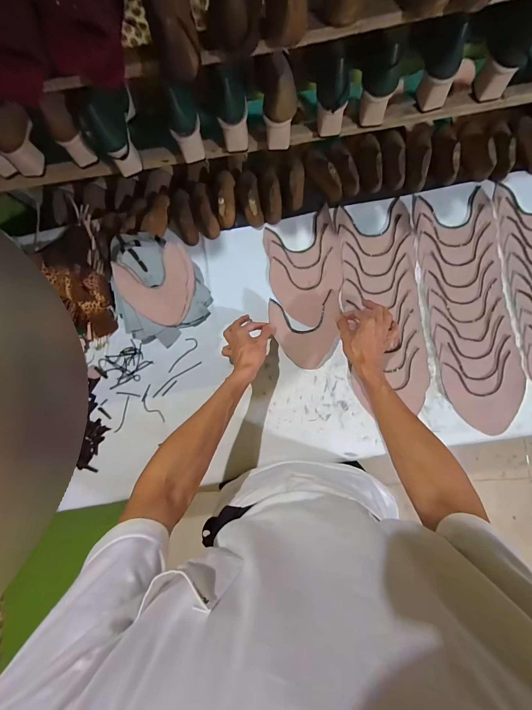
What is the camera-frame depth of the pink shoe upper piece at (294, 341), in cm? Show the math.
Edges: (270, 299), (319, 367)
Physical span across the view: about 18.5 cm
Span in pixels = sqrt((319 - 270)^2 + (367 - 299)^2) = 84 px
Focal length: about 290 px
Depth = focal length * physical span / span in pixels = 290 * 18.5 / 84 = 63.9 cm
